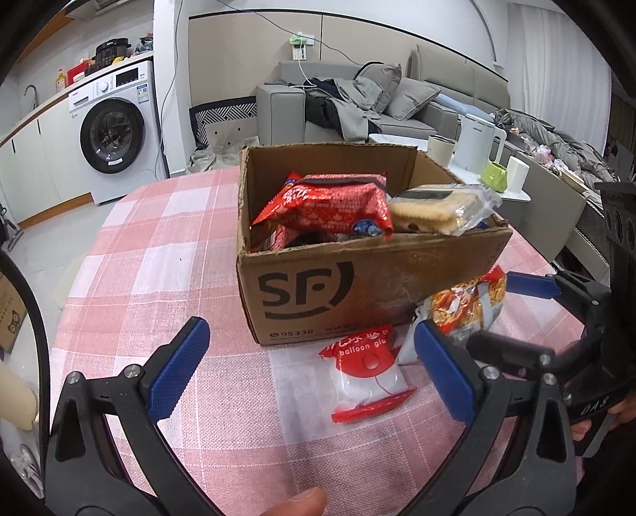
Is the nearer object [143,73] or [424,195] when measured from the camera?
[424,195]

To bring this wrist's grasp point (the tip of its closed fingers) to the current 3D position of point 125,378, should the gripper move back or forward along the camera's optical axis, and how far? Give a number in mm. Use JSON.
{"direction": "back", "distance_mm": 74}

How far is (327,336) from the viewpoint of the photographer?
0.23m

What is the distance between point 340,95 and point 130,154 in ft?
5.11

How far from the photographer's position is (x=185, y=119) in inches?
58.28

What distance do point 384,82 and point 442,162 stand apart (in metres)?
1.40

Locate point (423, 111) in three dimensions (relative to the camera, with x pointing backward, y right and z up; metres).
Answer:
(-1.928, 1.092, 1.350)

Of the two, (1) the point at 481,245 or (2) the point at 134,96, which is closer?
(1) the point at 481,245

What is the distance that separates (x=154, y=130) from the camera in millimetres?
1239

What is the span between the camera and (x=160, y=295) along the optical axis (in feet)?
0.85

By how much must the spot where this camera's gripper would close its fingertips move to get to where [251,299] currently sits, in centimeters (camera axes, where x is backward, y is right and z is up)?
(-3.6, -4.3, -0.1)

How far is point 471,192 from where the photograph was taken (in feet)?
0.52

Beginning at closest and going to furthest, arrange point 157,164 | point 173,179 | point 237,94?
point 173,179 → point 157,164 → point 237,94

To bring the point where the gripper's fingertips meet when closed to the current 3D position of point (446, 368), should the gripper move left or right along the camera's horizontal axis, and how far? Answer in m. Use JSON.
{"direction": "right", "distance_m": 0.053}

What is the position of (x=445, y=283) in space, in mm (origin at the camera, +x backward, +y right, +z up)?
(-205, 127, -33)

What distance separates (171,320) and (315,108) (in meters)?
1.43

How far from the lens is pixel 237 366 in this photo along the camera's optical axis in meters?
0.21

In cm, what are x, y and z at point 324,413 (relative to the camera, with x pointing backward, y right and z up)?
(-17.7, 1.1, -14.3)

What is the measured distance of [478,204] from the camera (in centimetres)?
15.0

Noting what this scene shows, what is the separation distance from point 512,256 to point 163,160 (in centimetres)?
189.7

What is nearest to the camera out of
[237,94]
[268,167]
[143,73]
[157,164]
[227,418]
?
[227,418]

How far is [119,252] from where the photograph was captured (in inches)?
12.34

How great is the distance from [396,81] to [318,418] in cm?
228.8

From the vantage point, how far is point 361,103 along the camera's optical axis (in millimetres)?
1572

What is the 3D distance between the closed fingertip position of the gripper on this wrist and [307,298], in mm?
47

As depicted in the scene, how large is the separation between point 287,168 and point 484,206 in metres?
0.23

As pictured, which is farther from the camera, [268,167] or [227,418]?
[268,167]
